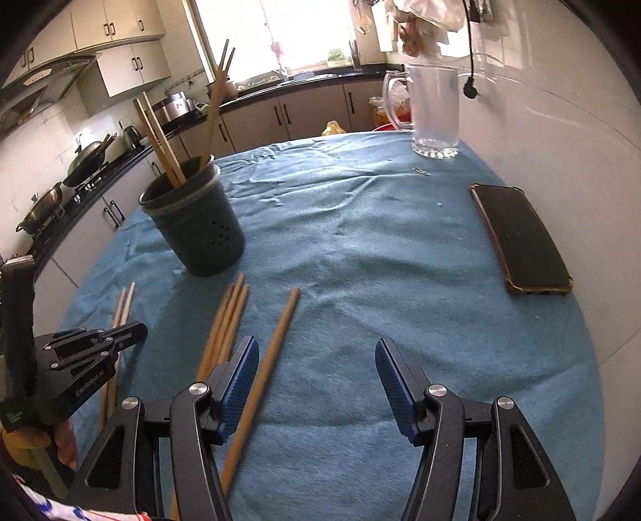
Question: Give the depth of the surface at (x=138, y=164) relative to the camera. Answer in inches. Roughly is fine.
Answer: About 38 in

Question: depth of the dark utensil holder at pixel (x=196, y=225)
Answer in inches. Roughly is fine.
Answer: About 8 in

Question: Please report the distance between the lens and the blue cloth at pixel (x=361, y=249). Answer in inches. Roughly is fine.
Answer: About 9 in

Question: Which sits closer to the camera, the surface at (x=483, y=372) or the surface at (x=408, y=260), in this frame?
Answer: The surface at (x=483, y=372)

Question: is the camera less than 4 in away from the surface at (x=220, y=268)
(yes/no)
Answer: No

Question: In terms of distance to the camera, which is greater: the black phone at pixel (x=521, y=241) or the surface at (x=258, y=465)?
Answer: The black phone at pixel (x=521, y=241)

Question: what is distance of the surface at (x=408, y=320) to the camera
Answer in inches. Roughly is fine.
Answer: About 6 in

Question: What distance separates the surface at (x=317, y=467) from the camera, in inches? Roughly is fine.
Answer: About 4 in

